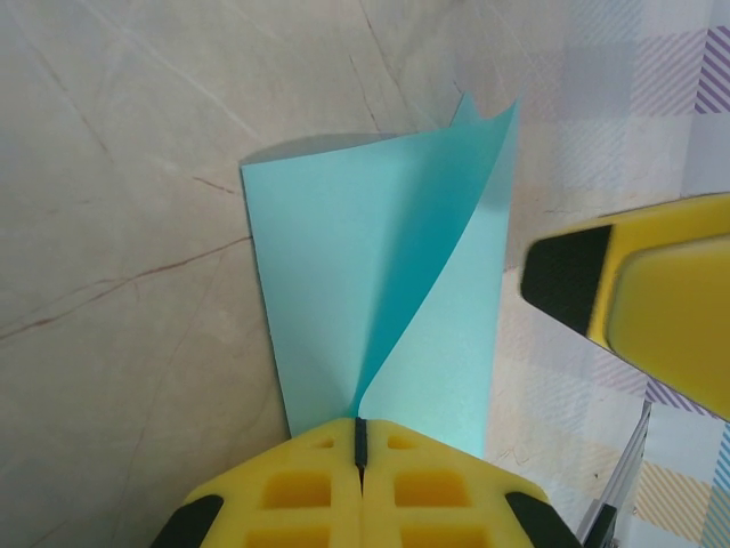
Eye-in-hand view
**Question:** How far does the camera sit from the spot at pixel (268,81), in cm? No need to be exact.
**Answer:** approx. 7 cm

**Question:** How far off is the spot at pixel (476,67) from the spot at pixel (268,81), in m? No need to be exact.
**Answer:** approx. 0.07 m

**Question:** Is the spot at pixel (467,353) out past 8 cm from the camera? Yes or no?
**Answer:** yes

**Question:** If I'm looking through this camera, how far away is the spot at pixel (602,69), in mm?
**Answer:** approx. 198 mm

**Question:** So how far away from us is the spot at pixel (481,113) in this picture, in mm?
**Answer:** approx. 122 mm

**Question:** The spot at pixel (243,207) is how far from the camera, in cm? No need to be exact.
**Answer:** approx. 7 cm

